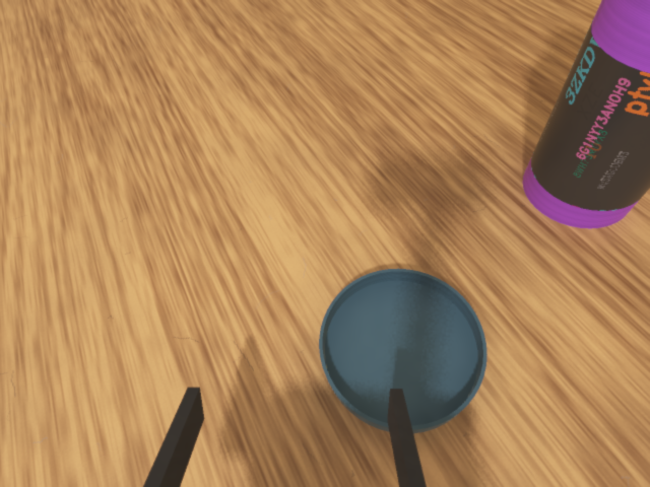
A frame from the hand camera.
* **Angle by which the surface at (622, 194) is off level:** 90 deg
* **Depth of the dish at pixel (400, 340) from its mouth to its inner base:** 0.9 centimeters
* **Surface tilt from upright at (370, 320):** 90 deg
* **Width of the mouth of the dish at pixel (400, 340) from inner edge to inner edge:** 6.8 centimeters
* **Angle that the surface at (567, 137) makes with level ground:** 90 deg
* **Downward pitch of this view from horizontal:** 56 deg
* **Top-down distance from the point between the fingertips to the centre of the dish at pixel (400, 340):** 5.0 centimeters
